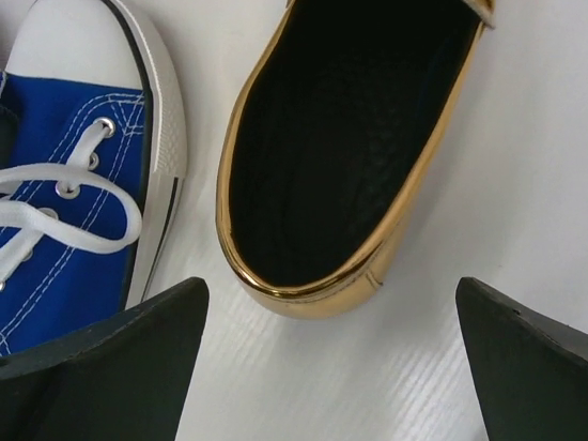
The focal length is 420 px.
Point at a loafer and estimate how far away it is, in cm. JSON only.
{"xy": [347, 97], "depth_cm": 21.3}
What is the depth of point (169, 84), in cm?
21.3
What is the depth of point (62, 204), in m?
0.18
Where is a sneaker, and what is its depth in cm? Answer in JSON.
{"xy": [93, 124], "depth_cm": 18.9}
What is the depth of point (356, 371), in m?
0.22
